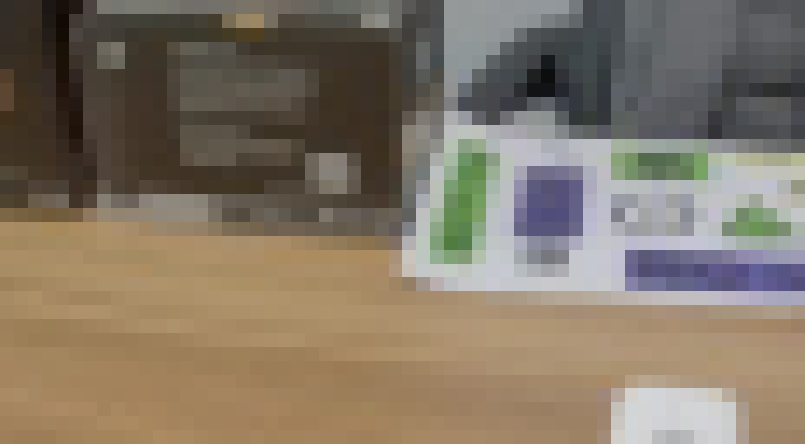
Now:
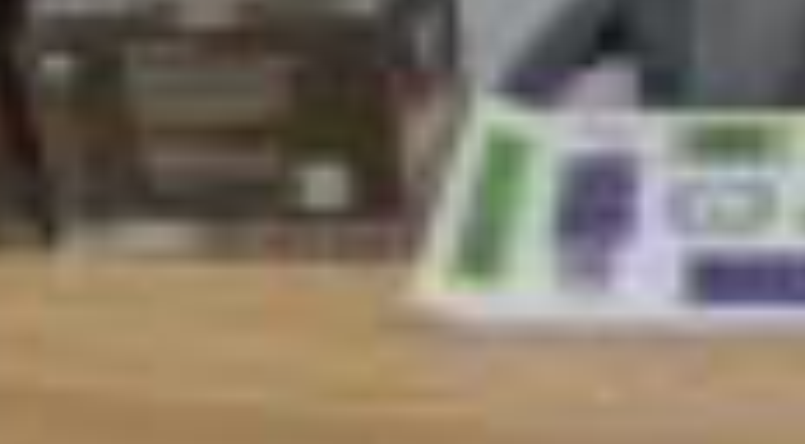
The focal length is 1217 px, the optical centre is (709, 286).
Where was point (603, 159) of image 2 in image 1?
[556, 171]
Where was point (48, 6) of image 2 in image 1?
[111, 3]
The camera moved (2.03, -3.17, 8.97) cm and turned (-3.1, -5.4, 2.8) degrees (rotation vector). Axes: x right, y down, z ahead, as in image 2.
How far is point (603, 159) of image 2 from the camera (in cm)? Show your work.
Same point in image 1: (556, 171)
Lens distortion: small
Corrected for the turn = (556, 171) rotated by (3.1, 5.4, -2.8) degrees = (664, 110)
Shift in x = 664 - 603 = 61 px
Pixels from centre = 664 - 709 = -45 px
Depth = (focal length * move right - pixels from centre * move ahead) / shift = (1217 * 2.03 - (-45) * 8.97) / 61 = (2470.51 - (-403.65)) / 61 = 2874.16 / 61 = 47.1 cm
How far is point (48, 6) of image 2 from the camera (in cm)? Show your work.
Same point in image 1: (111, 3)
Lens distortion: too large to triangulate
Depth by eye ≈ 36.0 cm
